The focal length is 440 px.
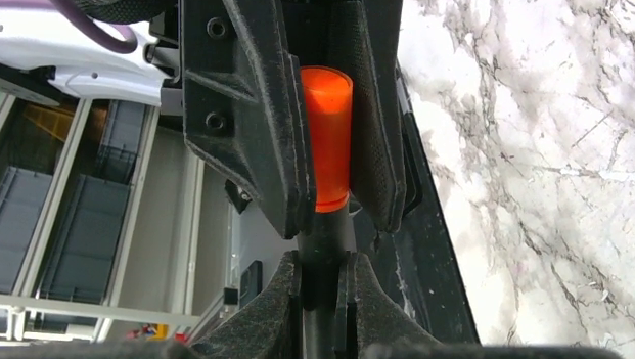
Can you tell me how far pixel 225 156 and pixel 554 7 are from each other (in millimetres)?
306

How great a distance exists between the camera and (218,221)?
2435 millimetres

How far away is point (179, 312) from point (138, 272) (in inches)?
11.50

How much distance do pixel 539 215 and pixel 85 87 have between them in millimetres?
404

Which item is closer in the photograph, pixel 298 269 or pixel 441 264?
pixel 298 269

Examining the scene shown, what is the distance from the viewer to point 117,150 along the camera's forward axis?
238.4 centimetres

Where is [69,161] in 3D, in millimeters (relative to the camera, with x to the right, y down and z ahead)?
(-1182, -85, 2203)

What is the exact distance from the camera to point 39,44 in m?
0.35

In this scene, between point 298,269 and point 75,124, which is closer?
point 298,269

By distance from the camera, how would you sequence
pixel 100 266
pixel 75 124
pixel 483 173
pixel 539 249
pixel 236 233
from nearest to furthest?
1. pixel 539 249
2. pixel 483 173
3. pixel 236 233
4. pixel 100 266
5. pixel 75 124

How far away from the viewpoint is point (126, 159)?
7.773 ft

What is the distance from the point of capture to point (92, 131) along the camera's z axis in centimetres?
240.0

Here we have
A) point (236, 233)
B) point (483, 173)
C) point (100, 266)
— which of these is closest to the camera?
point (483, 173)

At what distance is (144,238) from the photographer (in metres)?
2.29

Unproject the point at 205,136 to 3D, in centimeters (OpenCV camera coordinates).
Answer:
(-3.7, -1.4, 15.2)

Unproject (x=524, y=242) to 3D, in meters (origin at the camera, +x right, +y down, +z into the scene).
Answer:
(0.145, 0.044, 0.298)

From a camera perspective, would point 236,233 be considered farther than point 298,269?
Yes

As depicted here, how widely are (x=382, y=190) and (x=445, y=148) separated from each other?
31.7 centimetres

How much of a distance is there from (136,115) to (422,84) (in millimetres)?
2428

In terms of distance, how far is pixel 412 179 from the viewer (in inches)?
16.52

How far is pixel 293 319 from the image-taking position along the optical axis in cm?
8.7

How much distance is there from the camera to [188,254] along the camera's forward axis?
224.7 cm

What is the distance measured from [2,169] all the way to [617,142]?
2.43 m
